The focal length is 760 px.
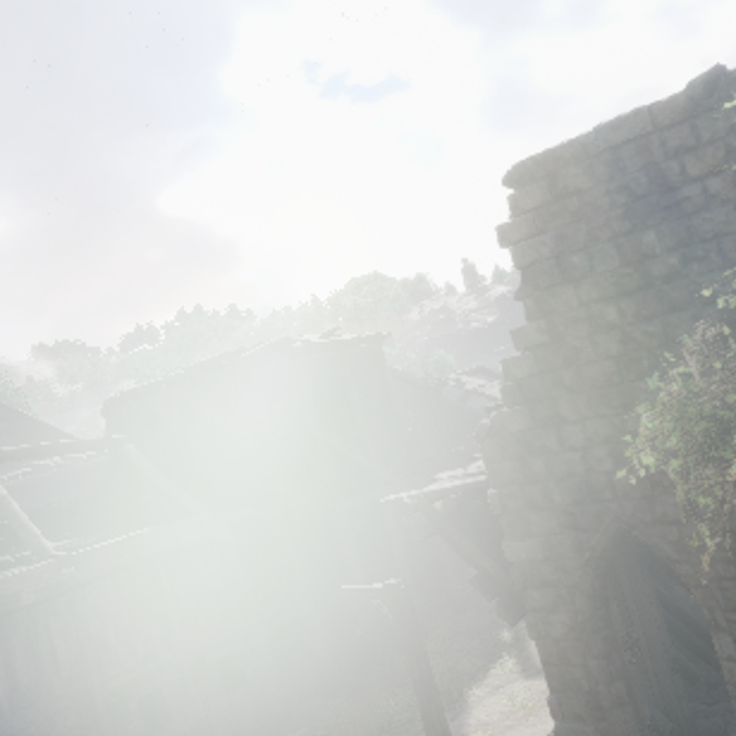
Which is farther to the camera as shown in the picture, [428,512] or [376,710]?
[376,710]

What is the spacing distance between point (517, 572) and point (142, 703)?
44.3ft

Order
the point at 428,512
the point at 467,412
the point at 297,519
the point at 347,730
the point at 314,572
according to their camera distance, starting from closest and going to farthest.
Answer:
the point at 428,512, the point at 347,730, the point at 297,519, the point at 314,572, the point at 467,412

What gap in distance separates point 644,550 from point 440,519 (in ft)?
14.7

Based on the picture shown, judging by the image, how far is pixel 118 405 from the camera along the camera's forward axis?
96.3ft

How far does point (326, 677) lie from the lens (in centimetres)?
2309

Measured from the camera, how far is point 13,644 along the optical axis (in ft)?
55.8

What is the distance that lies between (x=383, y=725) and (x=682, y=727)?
8.64 meters

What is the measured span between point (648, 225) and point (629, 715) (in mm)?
7467

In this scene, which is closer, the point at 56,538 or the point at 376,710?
the point at 376,710

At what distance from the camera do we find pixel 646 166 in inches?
439

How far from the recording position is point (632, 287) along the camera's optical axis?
11.5 metres

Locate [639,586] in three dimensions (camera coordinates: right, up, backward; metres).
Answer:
(4.36, -3.56, -13.37)

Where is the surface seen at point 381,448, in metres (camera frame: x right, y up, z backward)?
(0.37, -3.21, -31.40)

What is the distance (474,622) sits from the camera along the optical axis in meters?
27.8

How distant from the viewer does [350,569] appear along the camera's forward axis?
83.3 feet

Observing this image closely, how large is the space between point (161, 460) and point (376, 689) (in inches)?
432

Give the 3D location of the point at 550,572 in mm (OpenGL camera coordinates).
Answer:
(2833, -3238, -12829)

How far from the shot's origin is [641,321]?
11.5 metres

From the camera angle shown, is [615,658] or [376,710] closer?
[615,658]

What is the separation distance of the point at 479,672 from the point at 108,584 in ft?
35.4

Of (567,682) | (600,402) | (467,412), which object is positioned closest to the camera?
(600,402)

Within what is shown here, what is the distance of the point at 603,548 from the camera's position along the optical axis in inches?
483
